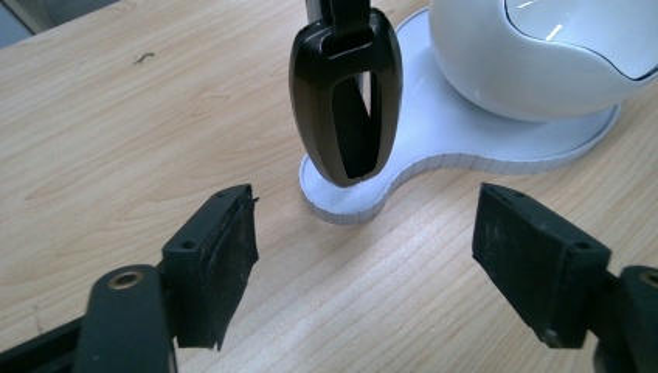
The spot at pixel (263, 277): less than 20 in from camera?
Yes
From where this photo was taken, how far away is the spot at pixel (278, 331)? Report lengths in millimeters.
182 mm
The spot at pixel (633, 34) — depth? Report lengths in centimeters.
20.5 cm
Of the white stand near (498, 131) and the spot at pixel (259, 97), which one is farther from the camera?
The spot at pixel (259, 97)
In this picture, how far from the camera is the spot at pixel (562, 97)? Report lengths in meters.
0.168 m
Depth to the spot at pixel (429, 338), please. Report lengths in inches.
6.9 in
